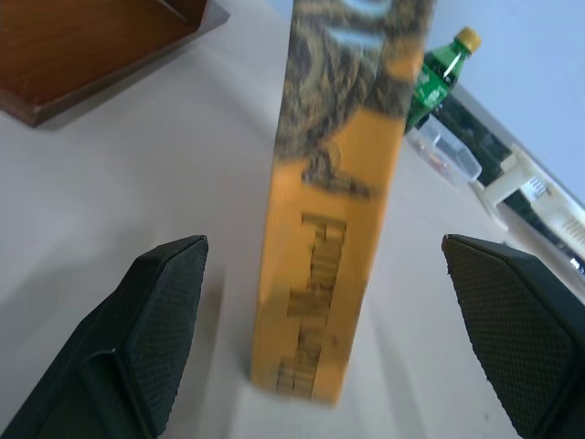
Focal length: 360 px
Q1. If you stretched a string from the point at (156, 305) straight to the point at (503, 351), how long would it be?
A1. 7.0 cm

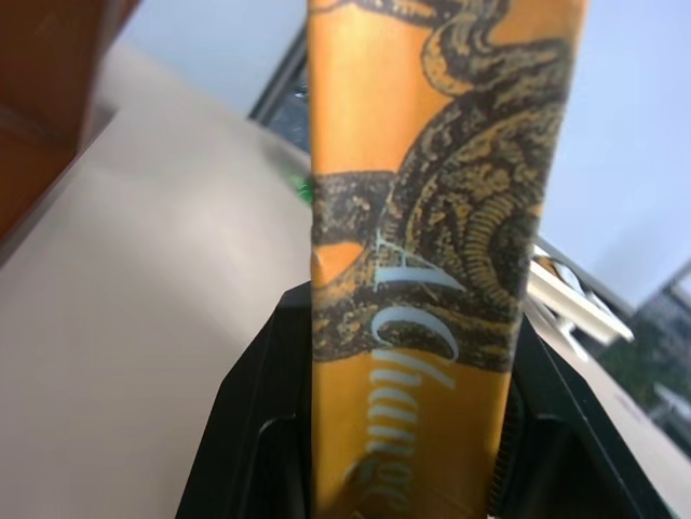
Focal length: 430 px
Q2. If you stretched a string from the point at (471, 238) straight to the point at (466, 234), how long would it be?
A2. 0.1 cm

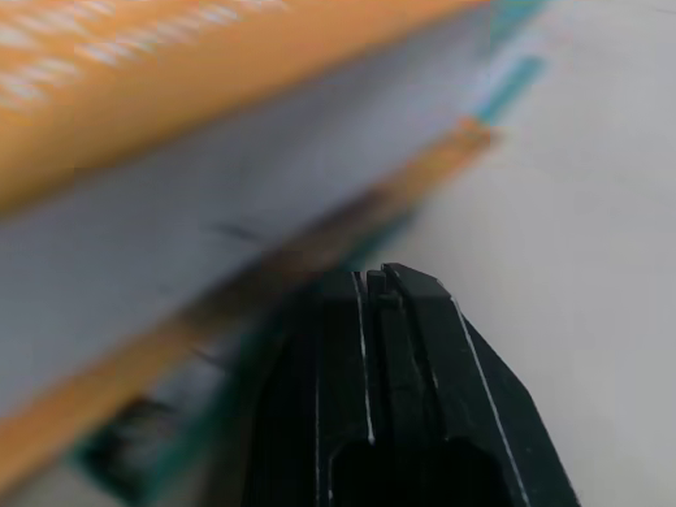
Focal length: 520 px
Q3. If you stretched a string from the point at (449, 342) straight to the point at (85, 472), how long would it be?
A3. 6.0 cm

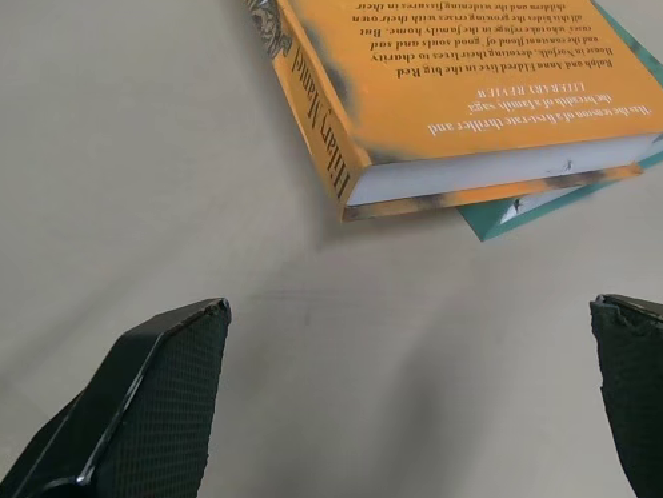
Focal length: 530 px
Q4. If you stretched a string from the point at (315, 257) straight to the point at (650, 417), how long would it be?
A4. 11.8 cm

